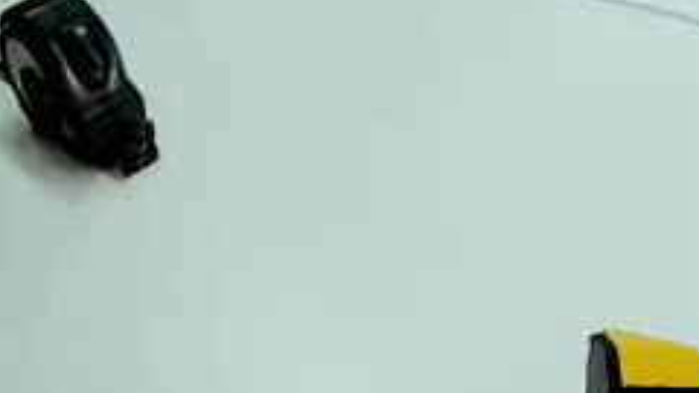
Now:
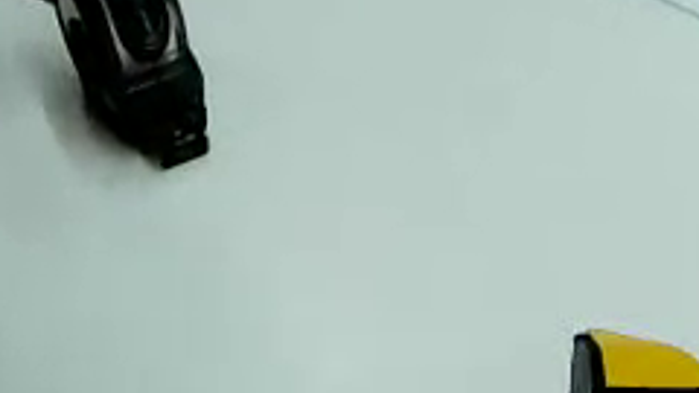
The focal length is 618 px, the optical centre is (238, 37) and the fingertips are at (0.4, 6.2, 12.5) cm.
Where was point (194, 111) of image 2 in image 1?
[141, 127]
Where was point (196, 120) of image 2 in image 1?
[144, 134]
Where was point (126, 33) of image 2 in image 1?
[78, 69]
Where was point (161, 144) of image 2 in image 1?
[119, 156]
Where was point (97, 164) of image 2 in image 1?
[61, 185]
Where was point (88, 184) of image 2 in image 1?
[55, 204]
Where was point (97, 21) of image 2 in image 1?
[51, 63]
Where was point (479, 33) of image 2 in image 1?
[365, 31]
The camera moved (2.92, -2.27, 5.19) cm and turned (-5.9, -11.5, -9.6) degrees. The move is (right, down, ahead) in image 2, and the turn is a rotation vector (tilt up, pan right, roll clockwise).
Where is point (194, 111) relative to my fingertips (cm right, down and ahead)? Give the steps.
Same point in image 1: (141, 127)
Lens distortion: small
Without the rotation = (141, 127) rotated by (5.9, 11.5, 9.6) degrees = (258, 55)
Disparity in x = 258 − 194 = 64 px
Pixels from centre = 258 − 238 = 20 px
Depth = (focal length × move right − pixels from centre × move ahead) / disparity = (618 × 2.92 − 20 × 5.19) / 64 = (1804.56 − 103.8) / 64 = 1700.76 / 64 = 26.6 cm
Right of the camera = (x − centre x) × depth / focal length = (194 − 238) × 26.6 / 618 = -1.9 cm
Down from the camera = (y − centre y) × depth / focal length = (111 − 37) × 26.6 / 618 = 3.2 cm
Offset = (right, down, depth) − fingertips = (-1.9, 3.2, 26.6) − (0.4, 6.2, 12.5) = (-2.3, -3.0, 14.1) cm
Would closing now pinch that exact spot? no
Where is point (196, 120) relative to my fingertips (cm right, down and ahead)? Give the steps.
Same point in image 1: (144, 134)
Lens distortion: small
Without the rotation = (144, 134) rotated by (5.9, 11.5, 9.6) degrees = (259, 63)
Disparity in x = 259 − 196 = 63 px
Pixels from centre = 259 − 238 = 21 px
Depth = (focal length × move right − pixels from centre × move ahead) / disparity = (618 × 2.92 − 21 × 5.19) / 63 = (1804.56 − 108.99) / 63 = 1695.57 / 63 = 26.9 cm
Right of the camera = (x − centre x) × depth / focal length = (196 − 238) × 26.9 / 618 = -1.8 cm
Down from the camera = (y − centre y) × depth / focal length = (120 − 37) × 26.9 / 618 = 3.6 cm
Offset = (right, down, depth) − fingertips = (-1.8, 3.6, 26.9) − (0.4, 6.2, 12.5) = (-2.2, -2.6, 14.4) cm
Would closing now pinch that exact spot? no
